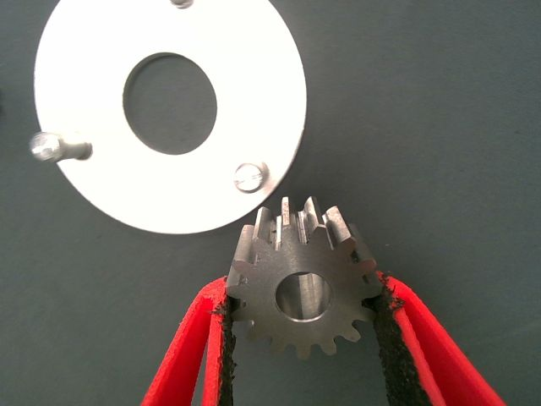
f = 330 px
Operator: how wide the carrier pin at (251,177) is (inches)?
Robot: 0.5
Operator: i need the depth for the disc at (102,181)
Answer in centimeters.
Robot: 17.1
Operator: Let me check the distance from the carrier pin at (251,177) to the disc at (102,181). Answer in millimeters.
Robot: 80
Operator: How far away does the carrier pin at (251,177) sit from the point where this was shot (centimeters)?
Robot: 16.2
